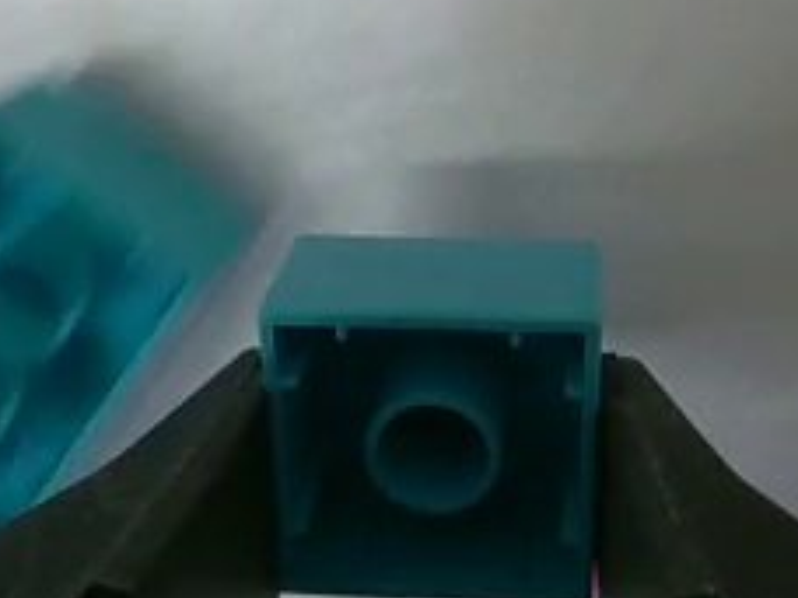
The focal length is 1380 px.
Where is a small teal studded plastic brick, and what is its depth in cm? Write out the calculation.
Pixel: (435, 365)
Edges: (432, 239), (432, 596)
Size in the image = 596 − 239 = 357 px
Actual size ≈ 3.6 cm
Distance = focal length × actual size / size in the image = 1380 × 3.6 / 357 = 13.9 cm
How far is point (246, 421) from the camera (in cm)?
12.1
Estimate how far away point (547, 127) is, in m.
0.157
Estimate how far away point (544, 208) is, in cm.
16.0
